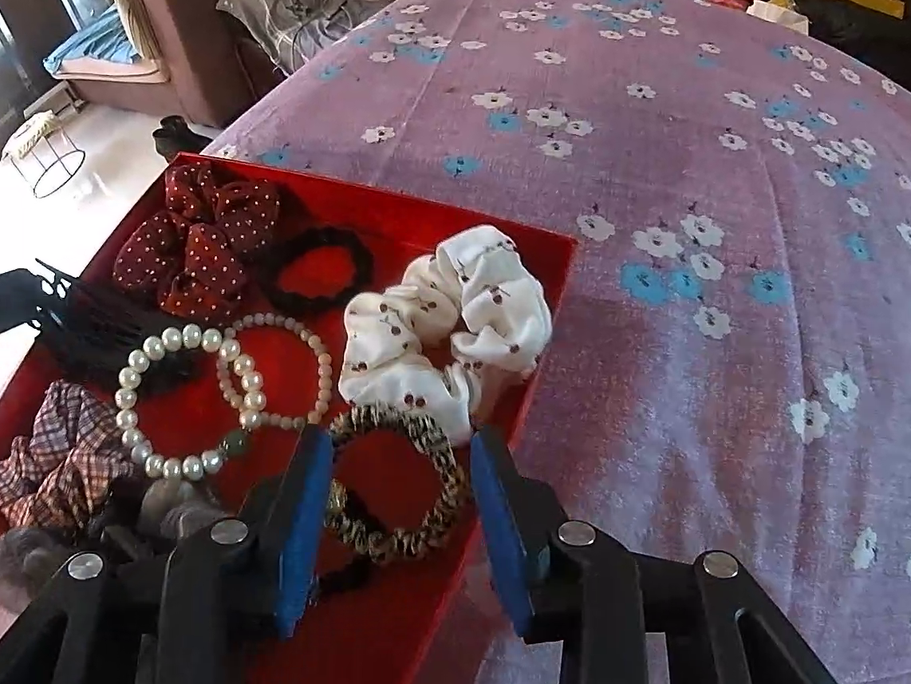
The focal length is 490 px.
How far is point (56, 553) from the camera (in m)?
0.12
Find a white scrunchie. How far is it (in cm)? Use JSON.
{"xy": [475, 281], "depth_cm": 17.9}
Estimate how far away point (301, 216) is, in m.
0.26
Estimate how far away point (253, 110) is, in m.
0.35
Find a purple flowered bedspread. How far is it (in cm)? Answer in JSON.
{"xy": [794, 357], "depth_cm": 18.2}
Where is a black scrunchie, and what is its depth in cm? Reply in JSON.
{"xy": [280, 255], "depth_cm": 24.8}
